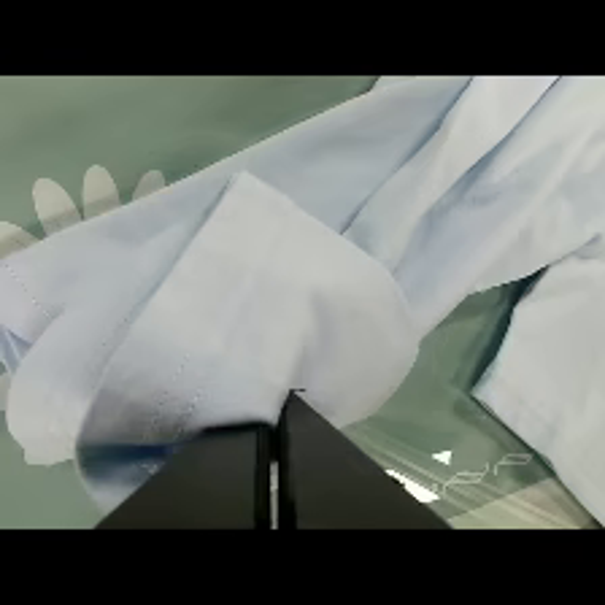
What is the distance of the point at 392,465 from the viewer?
12.67 inches

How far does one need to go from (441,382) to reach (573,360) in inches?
3.83

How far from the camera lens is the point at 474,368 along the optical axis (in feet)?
1.118

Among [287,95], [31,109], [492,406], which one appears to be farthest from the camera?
[492,406]

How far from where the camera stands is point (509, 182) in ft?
1.091

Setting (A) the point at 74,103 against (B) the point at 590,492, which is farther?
(B) the point at 590,492

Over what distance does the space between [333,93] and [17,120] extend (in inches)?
5.21

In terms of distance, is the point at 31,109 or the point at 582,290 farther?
the point at 582,290

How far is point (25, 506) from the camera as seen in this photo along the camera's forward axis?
24.2 cm

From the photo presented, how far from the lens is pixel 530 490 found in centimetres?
37.0

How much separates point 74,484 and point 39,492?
0.013 meters

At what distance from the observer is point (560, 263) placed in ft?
1.186

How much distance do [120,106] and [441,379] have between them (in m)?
0.201

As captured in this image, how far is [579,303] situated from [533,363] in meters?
0.047

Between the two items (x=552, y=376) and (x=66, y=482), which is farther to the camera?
(x=552, y=376)

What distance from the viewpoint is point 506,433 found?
0.357m

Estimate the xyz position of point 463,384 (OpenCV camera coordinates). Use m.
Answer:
(0.095, 0.038, 0.339)

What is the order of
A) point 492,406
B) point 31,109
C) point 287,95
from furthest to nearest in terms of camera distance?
point 492,406 → point 287,95 → point 31,109

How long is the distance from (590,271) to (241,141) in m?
0.226

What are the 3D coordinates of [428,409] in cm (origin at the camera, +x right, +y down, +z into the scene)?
(7.4, 4.9, 32.9)

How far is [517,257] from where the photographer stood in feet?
1.120

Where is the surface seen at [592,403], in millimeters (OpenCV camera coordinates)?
(184, 54, 383)

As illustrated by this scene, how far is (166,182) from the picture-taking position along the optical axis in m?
0.254
